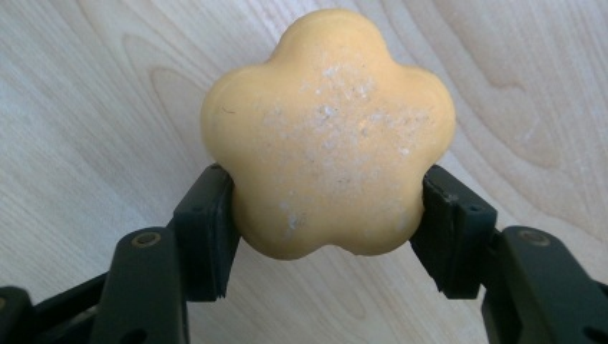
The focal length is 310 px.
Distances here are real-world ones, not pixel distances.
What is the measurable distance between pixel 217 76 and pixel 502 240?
0.362ft

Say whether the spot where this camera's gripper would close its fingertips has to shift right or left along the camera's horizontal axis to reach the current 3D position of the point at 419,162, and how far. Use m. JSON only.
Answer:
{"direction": "right", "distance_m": 0.019}

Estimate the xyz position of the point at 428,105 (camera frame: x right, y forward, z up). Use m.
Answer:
(0.029, 0.071, 0.015)

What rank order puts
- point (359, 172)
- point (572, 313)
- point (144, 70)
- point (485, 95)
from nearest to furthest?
1. point (572, 313)
2. point (359, 172)
3. point (144, 70)
4. point (485, 95)

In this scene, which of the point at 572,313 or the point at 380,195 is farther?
the point at 380,195

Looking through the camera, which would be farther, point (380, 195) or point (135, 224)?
point (135, 224)

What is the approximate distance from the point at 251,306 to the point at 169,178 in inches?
2.81

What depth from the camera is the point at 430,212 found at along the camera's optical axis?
0.081 metres

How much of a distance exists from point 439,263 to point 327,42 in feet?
0.194

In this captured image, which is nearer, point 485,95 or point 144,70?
point 144,70

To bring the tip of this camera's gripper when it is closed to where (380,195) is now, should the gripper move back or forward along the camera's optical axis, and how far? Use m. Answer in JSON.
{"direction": "back", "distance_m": 0.039}

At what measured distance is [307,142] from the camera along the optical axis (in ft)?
0.220

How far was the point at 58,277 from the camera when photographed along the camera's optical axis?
13.2cm

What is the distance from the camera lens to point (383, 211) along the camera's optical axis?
7.5 cm

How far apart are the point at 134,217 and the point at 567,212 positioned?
0.215 meters

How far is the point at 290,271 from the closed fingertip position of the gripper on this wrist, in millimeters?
55

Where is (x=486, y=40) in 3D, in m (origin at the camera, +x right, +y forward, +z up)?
(0.082, 0.138, 0.059)

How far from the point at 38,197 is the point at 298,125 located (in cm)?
12.3

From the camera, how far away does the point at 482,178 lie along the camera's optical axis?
154 mm

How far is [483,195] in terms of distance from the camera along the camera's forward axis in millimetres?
156

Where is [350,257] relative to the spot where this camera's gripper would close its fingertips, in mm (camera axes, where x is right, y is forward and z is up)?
(14, 39, -33)

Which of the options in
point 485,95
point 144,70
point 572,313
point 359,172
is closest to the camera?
point 572,313

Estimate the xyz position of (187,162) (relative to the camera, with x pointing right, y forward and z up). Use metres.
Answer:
(-0.048, 0.130, 0.004)

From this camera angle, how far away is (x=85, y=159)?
124 millimetres

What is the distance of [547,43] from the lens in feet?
0.468

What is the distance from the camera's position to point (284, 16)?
124 millimetres

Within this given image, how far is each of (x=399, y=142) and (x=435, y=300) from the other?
129mm
